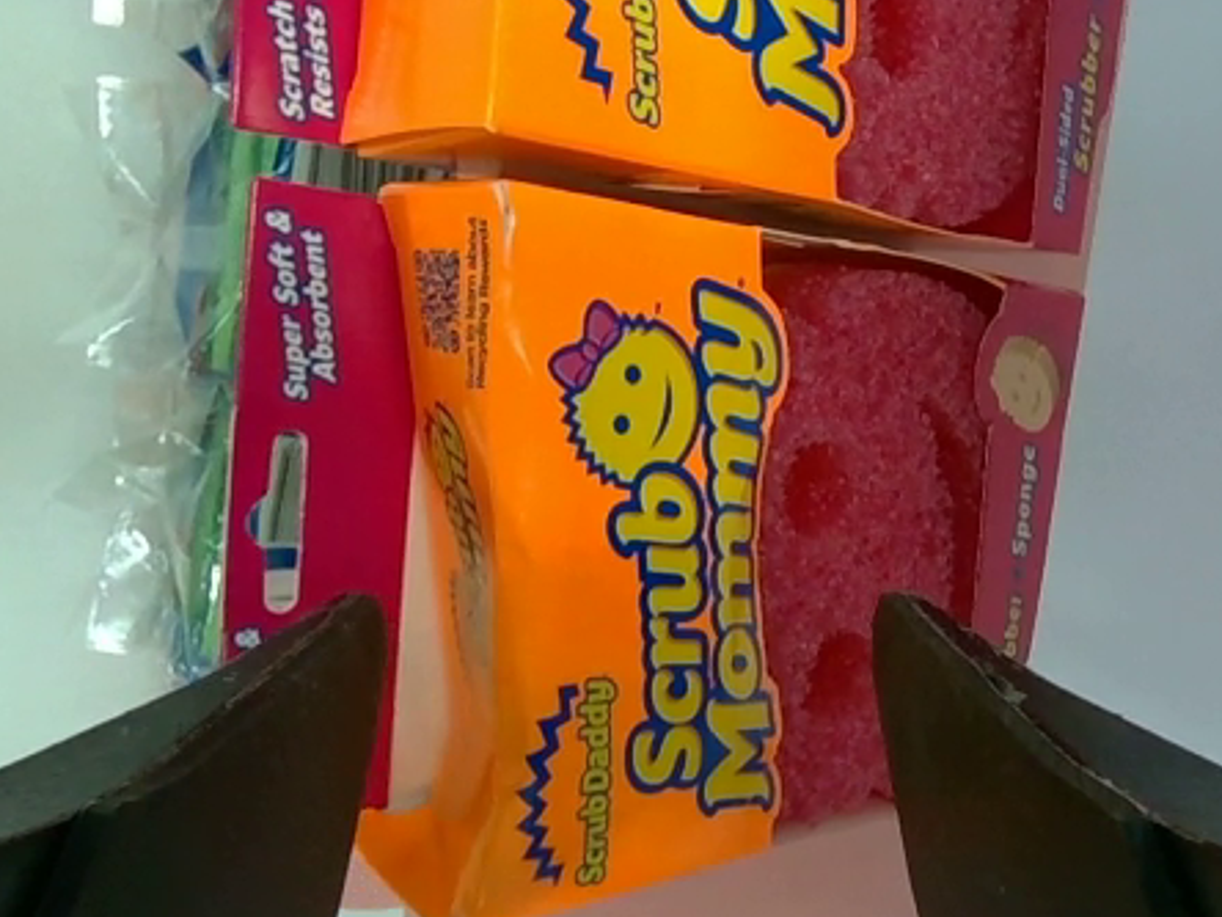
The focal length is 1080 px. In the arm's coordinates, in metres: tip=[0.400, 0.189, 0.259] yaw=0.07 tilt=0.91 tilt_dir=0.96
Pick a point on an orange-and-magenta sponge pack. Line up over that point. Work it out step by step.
Orange-and-magenta sponge pack: pixel (846, 15)
Spot straight below the gripper: (621, 622)
Gap right in the picture ~ 0.043 m
Gap up in the picture ~ 0.085 m
Picture right, in the arm's axes = (cos(yaw), sin(yaw)) = (cos(0.07), sin(0.07)) = (0.998, 0.070)
Picture up, in the arm's axes = (-sin(yaw), cos(yaw)) = (-0.070, 0.998)
Move = gap right * picture right + gap up * picture up = 0.043 * (0.998, 0.070) + 0.085 * (-0.070, 0.998) = (0.037, 0.088) m
New position = tip + move = (0.400, 0.189) + (0.037, 0.088) = (0.437, 0.277) m
Length of the move = sqrt(0.037**2 + 0.088**2) = 0.095 m
Lined up already (within 0.02 m)? 0.095 >= 0.02, so no
